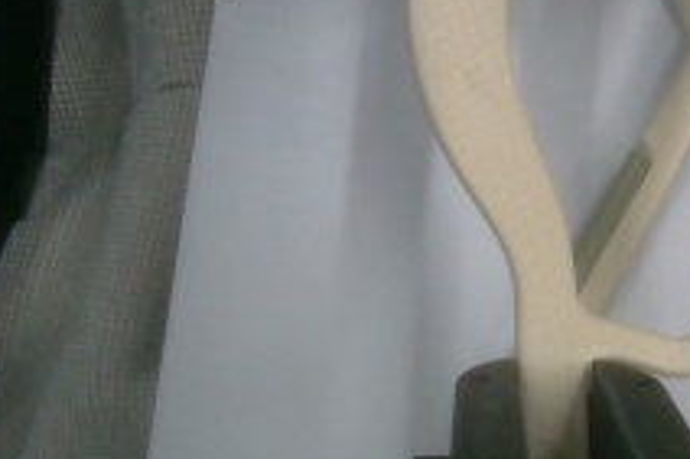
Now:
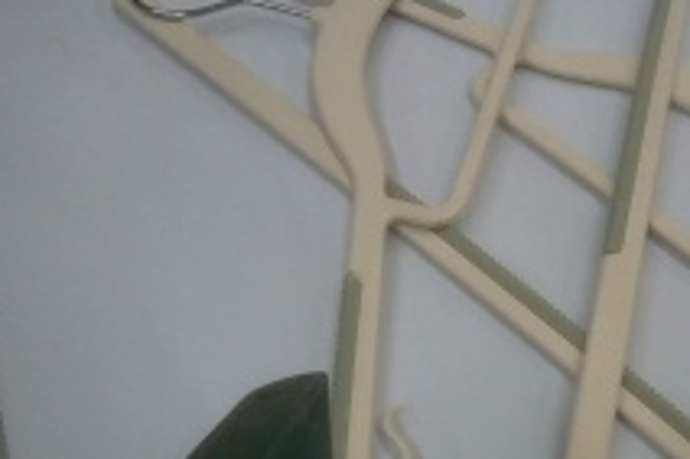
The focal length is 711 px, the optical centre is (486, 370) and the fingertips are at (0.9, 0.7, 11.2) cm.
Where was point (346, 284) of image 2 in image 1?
[633, 157]
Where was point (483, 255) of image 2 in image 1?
out of view
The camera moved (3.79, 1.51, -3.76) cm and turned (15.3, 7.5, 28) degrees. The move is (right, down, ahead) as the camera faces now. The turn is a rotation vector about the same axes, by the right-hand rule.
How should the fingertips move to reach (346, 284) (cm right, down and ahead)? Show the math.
In image 1: (633, 157)
Lens distortion: small
With the camera's turn undone = (633, 157) rotated by (-15.3, -7.5, -28) degrees = (471, 328)
Parallax in x = 471 - 346 = 125 px
Pixels from centre = 471 - 486 = -15 px
Depth = (focal length × move right - pixels from centre × move ahead) / parallax = (711 × 3.79 - (-15) × (-3.76)) / 125 = (2694.69 - 56.4) / 125 = 2638.29 / 125 = 21.1 cm
Right of the camera = (x - centre x) × depth / focal length = (346 - 486) × 21.1 / 711 = -4.2 cm
Down from the camera = (y - centre y) × depth / focal length = (284 - 370) × 21.1 / 711 = -2.6 cm
Offset = (right, down, depth) - fingertips = (-4.2, -2.6, 21.1) - (0.9, 0.7, 11.2) = (-5.1, -3.3, 9.9) cm
Between the fingers? no
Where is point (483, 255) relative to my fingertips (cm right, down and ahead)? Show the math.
In image 1: out of view, so can't triangulate
Estimated depth ≈ 22.3 cm
Right of the camera = (x - centre x) × depth / focal length = (483 - 486) × 22.3 / 711 = -0.1 cm
Down from the camera = (y - centre y) × depth / focal length = (255 - 370) × 22.3 / 711 = -3.6 cm
Offset = (right, down, depth) - fingertips = (-0.1, -3.6, 22.3) - (0.9, 0.7, 11.2) = (-1.0, -4.3, 11.1) cm
Between the fingers? no
